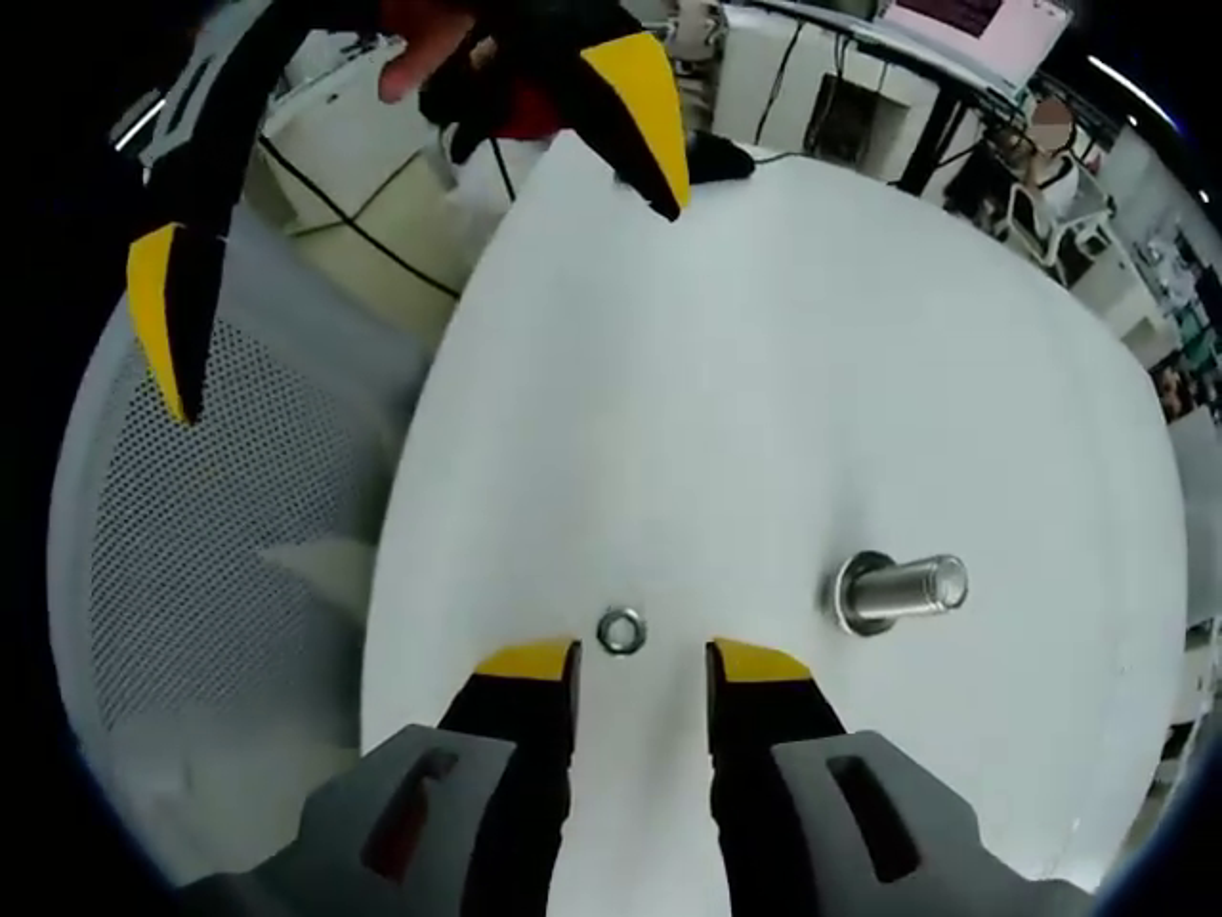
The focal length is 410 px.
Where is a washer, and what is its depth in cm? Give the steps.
Pixel: (619, 631)
Opposite edges: (596, 632), (646, 632)
Span in the image = 646 − 596 = 50 px
Physical span ≈ 1.9 cm
Distance = focal length × physical span / span in the image = 410 × 1.9 / 50 = 15.6 cm
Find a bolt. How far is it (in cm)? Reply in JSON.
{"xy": [898, 589], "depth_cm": 10.6}
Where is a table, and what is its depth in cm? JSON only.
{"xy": [800, 344], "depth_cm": 19.2}
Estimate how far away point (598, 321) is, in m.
0.197
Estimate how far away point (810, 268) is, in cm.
21.3
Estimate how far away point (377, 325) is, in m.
0.166
